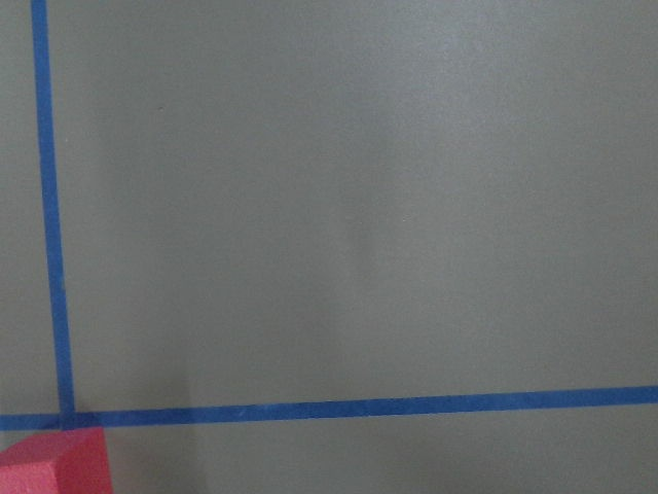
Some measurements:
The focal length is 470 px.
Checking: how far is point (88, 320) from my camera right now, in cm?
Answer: Roughly 29.4cm
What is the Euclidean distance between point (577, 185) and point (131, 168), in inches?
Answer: Roughly 10.5in
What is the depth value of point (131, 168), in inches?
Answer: Roughly 11.5in
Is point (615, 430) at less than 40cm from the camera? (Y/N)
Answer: Y
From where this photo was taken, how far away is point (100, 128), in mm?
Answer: Roughly 294mm
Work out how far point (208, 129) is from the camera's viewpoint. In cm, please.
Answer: Roughly 28.9cm
